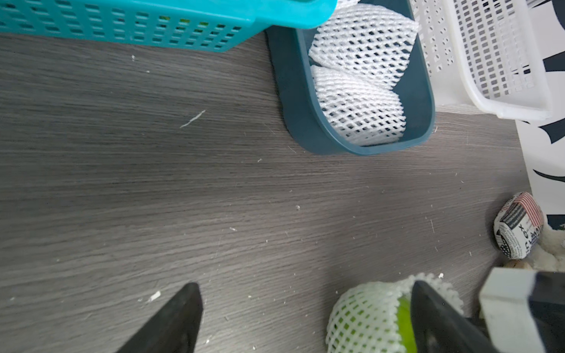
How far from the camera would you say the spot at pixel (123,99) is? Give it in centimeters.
The spot at pixel (123,99) sits about 18.1 cm away.
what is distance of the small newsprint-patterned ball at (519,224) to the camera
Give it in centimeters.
I'd estimate 38.8 cm.
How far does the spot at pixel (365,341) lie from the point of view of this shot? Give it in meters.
It's 0.184 m away.
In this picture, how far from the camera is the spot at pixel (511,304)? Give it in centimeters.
It's roughly 11.2 cm from the lens.
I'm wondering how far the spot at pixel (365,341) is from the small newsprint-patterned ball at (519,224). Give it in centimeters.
Roughly 37.9 cm in a straight line.
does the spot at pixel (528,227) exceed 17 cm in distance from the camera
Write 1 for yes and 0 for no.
1
